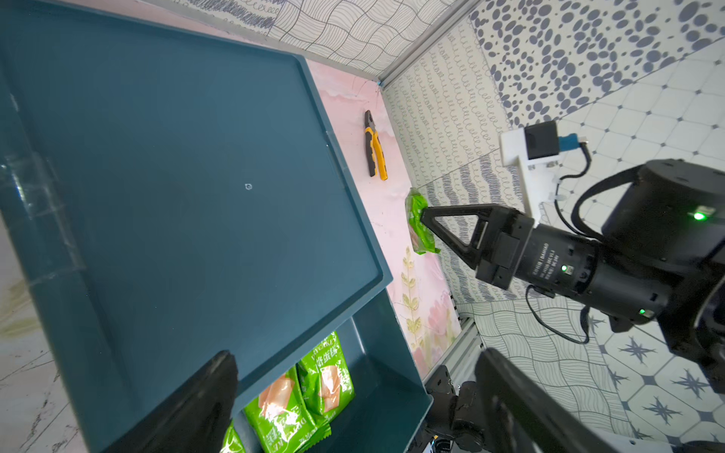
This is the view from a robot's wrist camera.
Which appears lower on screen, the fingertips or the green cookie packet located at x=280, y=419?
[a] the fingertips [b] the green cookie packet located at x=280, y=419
b

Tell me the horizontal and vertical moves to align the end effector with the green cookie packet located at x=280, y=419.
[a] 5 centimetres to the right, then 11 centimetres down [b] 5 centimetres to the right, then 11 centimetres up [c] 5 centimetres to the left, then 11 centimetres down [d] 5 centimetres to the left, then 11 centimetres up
c

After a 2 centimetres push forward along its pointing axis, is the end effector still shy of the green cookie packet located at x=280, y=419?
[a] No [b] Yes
b

